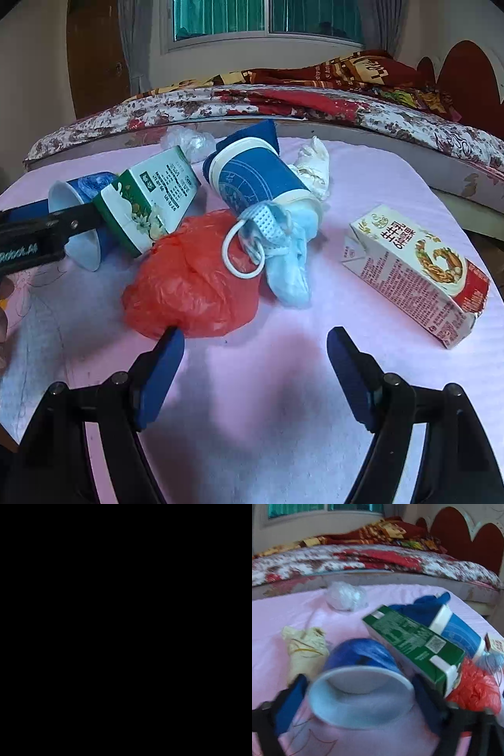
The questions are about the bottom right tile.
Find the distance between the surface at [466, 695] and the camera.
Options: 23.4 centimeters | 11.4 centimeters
11.4 centimeters
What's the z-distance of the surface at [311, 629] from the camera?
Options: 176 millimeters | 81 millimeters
176 millimeters
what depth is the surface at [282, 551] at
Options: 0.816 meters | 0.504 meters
0.816 meters
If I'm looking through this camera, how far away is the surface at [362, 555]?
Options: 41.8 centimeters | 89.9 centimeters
41.8 centimeters
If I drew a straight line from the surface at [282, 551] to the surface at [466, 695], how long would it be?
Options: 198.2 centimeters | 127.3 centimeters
127.3 centimeters
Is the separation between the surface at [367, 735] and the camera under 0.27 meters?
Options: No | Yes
Yes
